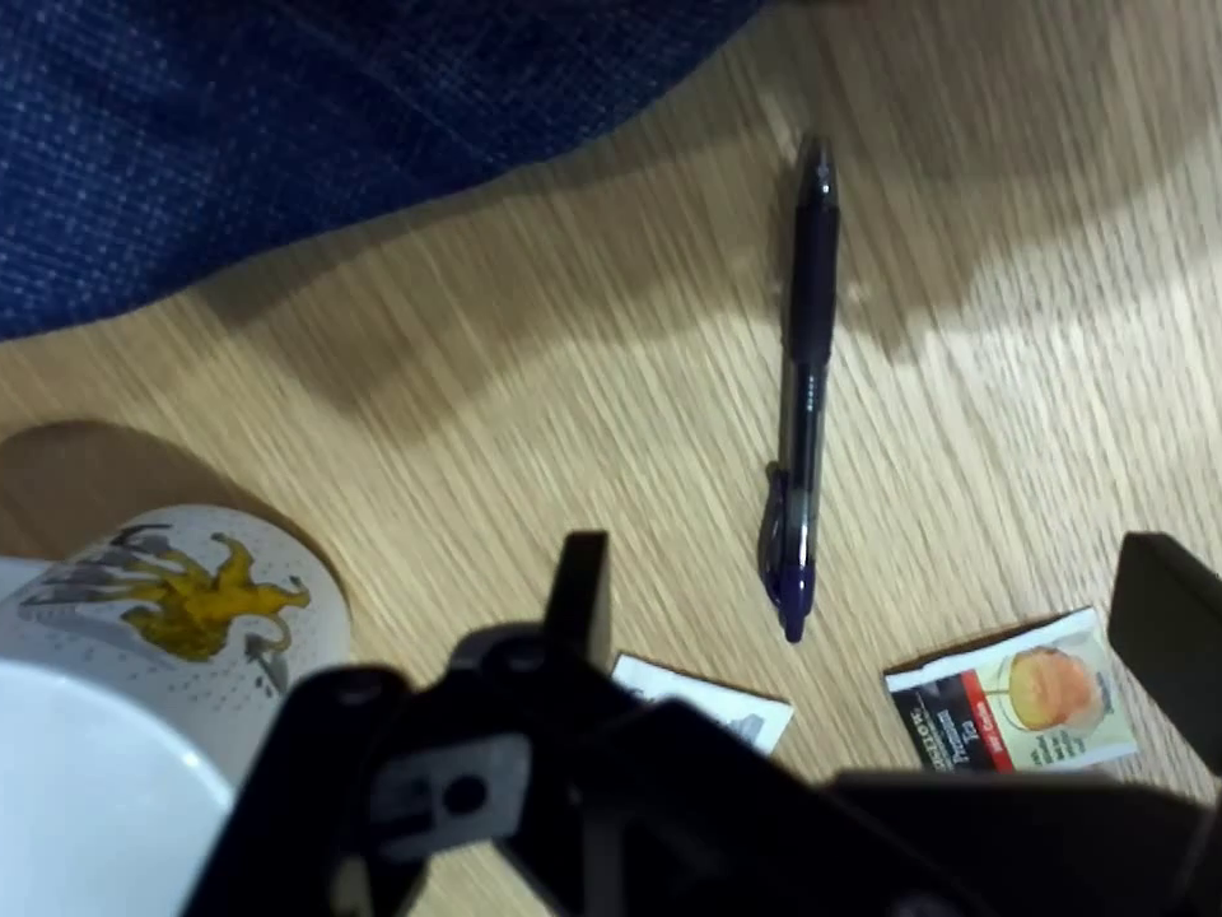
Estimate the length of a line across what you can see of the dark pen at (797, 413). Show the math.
Real size ≈ 13.3 cm
Opposite edges: (781, 626), (818, 142)
Size in pixels = √((818 - 781)² + (626 - 142)²) = 485 px
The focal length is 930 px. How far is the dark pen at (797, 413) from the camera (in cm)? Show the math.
Depth = focal length × real size / size in pixels = 930 × 13.3 / 485 = 25.5 cm
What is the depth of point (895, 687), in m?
0.282
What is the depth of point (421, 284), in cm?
23.9
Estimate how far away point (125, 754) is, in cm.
19.4
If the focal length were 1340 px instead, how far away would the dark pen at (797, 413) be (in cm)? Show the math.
Depth = focal length × real size / size in pixels = 1340 × 13.3 / 485 = 36.7 cm
